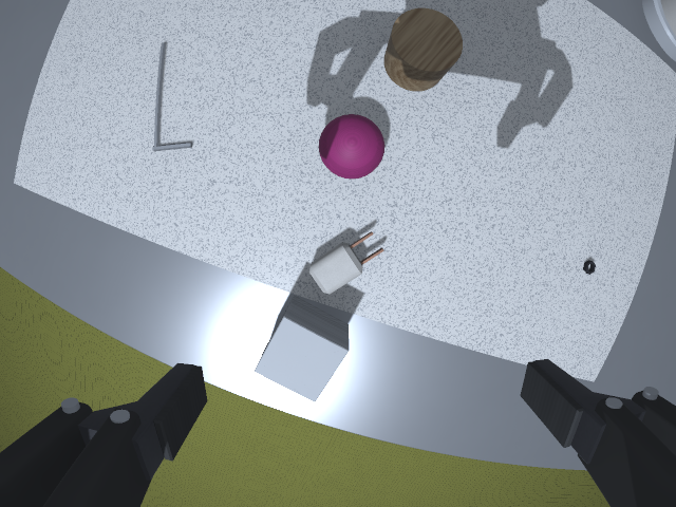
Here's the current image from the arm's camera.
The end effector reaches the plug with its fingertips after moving 0.3 inches to the left, 0.3 inches up and 5.1 inches forward.
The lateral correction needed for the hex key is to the left.
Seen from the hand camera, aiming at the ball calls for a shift up.
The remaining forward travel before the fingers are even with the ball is 4.3 inches.
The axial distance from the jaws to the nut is 5.5 inches.
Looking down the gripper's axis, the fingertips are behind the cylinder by 4.1 inches.
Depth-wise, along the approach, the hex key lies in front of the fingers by 5.9 inches.
